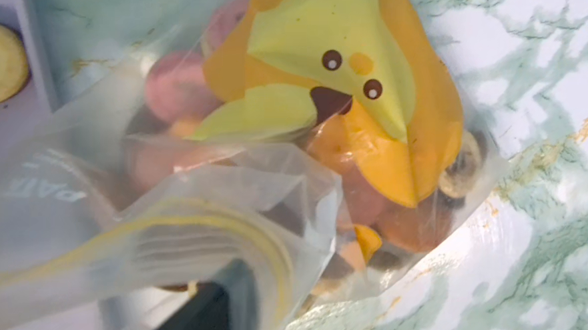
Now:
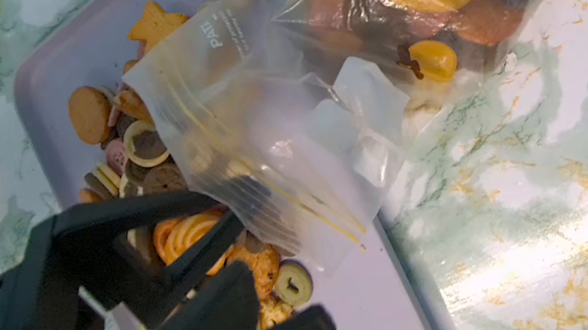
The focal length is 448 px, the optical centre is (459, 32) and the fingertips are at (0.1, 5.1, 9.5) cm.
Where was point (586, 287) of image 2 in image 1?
out of view
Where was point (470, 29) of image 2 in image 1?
[403, 226]
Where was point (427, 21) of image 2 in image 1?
[372, 202]
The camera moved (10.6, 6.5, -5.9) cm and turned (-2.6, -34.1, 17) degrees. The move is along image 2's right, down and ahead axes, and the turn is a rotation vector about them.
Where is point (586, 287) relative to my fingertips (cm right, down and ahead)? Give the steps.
Match in image 1: out of view, so can't triangulate
Depth by eye ≈ 26.2 cm
Right of the camera ≈ 7.4 cm
Down from the camera ≈ 13.9 cm
Offset = (right, down, depth) - fingertips = (7.4, 13.9, 26.2) - (0.1, 5.1, 9.5) = (7.3, 8.8, 16.7) cm
If I closed now, would that point be between the fingertips? no
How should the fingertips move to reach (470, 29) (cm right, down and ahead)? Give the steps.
Match in image 1: (403, 226)
Lens distortion: small
With the camera's turn undone = (403, 226) rotated by (2.6, 34.1, -17) degrees = (750, 195)
Disparity in x = 750 - 470 = 280 px
Pixels from centre = 750 - 459 = 291 px
Depth = (focal length · move right - pixels from centre · move ahead) / disparity = (448 · 10.6 - 291 · (-5.9)) / 280 = (4748.8 - (-1716.9)) / 280 = 6465.7 / 280 = 23.1 cm
Right of the camera = (x - centre x) · depth / focal length = (470 - 459) · 23.1 / 448 = 0.6 cm
Down from the camera = (y - centre y) · depth / focal length = (29 - 32) · 23.1 / 448 = -0.2 cm
Offset = (right, down, depth) - fingertips = (0.6, -0.2, 23.1) - (0.1, 5.1, 9.5) = (0.5, -5.3, 13.6) cm
If I closed now, would that point be between the fingertips? no
